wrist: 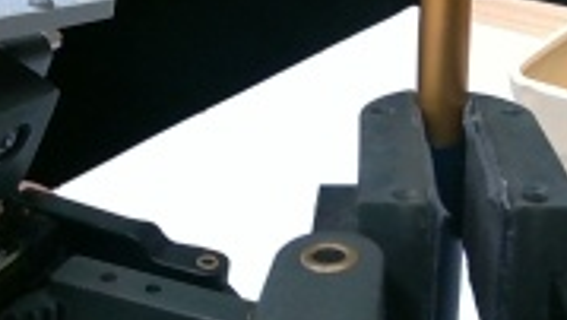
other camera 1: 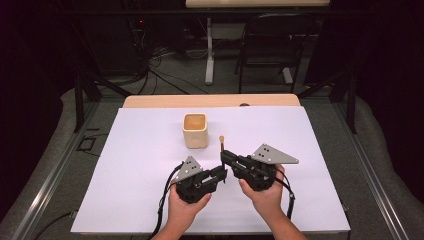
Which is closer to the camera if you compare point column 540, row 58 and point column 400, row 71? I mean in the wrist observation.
Of point column 540, row 58 and point column 400, row 71, nearest the camera position is point column 540, row 58.
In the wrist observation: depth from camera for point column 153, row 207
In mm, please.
The distance from the camera to point column 153, row 207 is 492 mm.
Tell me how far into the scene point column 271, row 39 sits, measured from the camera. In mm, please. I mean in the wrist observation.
The image puts point column 271, row 39 at a depth of 1452 mm.
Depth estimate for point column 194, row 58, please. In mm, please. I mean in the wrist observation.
The image puts point column 194, row 58 at a depth of 1345 mm.
